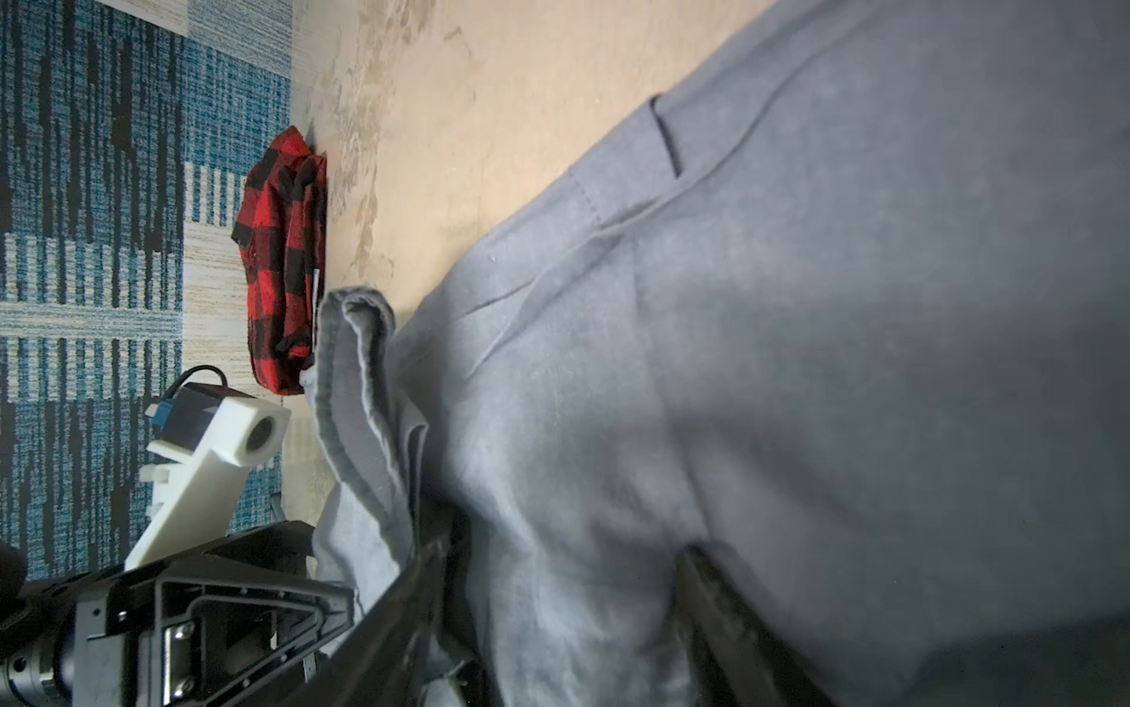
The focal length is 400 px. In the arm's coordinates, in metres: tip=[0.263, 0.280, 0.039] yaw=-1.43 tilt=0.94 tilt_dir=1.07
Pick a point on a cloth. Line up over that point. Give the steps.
Cloth: at (280, 222)
Going straight down, the gripper lands at: (603, 552)
Gap right in the image: about -0.363 m
Gap up in the image: about 0.171 m
Image right, in the arm's axes = (cos(yaw), sin(yaw)) = (cos(-1.43), sin(-1.43)) = (0.140, -0.990)
Image up, in the arm's axes = (-sin(yaw), cos(yaw)) = (0.990, 0.140)
Move = gap right * image right + gap up * image up = -0.363 * (0.140, -0.990) + 0.171 * (0.990, 0.140) = (0.118, 0.383) m
Target = tip + move = (0.263, 0.280) + (0.118, 0.383) = (0.381, 0.663) m
Distance to move = sqrt(0.118^2 + 0.383^2) = 0.401 m
Already lined up (within 0.02 m)? 0.401 >= 0.02, so no
